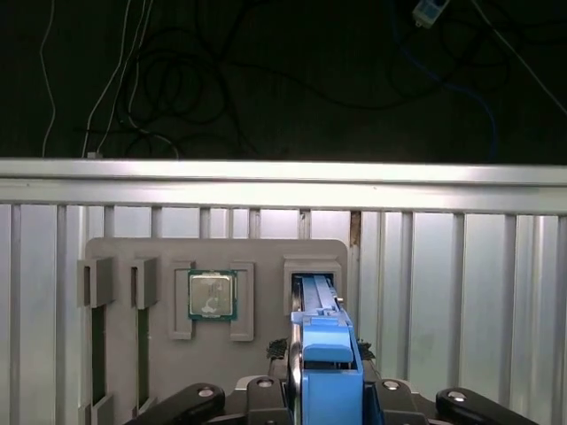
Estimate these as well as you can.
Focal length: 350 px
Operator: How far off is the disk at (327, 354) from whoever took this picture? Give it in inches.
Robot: The disk at (327, 354) is at a depth of 4.6 in.
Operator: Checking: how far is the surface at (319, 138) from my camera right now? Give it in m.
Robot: The surface at (319, 138) sits 1.092 m from the camera.
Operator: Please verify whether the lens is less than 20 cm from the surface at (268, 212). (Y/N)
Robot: N.
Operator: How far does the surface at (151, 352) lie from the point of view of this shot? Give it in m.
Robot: Along the camera's viewing axis, the surface at (151, 352) is 0.275 m out.
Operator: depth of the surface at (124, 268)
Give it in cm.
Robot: Seen from the camera, the surface at (124, 268) lies at a depth of 26.6 cm.
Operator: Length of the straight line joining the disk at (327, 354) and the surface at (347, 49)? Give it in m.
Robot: The surface at (347, 49) lies at a distance from the disk at (327, 354) of about 1.133 m.
